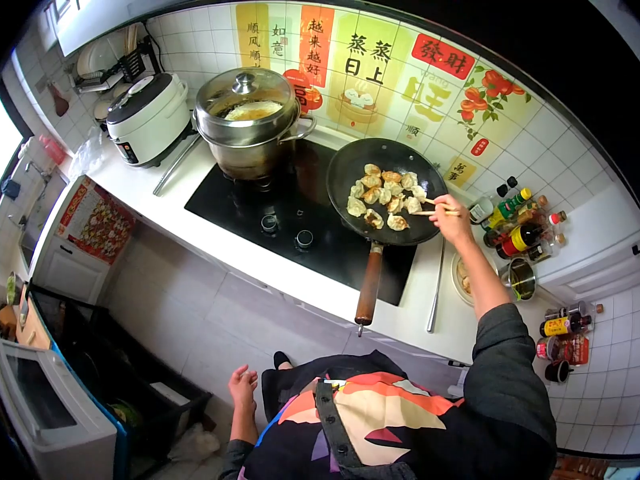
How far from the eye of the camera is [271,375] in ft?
2.27

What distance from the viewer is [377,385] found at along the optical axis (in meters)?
0.29

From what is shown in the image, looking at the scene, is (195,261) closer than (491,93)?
No

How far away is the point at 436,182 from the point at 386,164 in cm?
16.1

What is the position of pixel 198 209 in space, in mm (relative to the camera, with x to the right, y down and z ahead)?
(-389, -100, 714)

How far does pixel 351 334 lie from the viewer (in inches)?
47.40

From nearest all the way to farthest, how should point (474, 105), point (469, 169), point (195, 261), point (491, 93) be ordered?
1. point (491, 93)
2. point (474, 105)
3. point (469, 169)
4. point (195, 261)

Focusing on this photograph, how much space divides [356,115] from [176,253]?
1308 millimetres

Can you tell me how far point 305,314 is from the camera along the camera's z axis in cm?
117.7

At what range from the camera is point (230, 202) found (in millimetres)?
896

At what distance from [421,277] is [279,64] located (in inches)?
30.33

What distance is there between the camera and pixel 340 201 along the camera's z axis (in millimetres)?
614

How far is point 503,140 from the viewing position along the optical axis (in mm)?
496

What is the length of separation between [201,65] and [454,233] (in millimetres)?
1013

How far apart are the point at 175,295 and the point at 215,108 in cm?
110.3

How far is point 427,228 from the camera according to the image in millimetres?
624

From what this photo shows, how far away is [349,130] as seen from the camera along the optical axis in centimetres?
76.1

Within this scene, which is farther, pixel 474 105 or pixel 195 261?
pixel 195 261

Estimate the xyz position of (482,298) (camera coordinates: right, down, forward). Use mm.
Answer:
(291, 104, 364)

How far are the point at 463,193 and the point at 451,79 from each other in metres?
0.43

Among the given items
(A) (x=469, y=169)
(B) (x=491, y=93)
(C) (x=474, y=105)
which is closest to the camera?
(B) (x=491, y=93)

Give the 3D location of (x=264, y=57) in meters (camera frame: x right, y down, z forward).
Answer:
(-0.182, -0.569, 0.597)
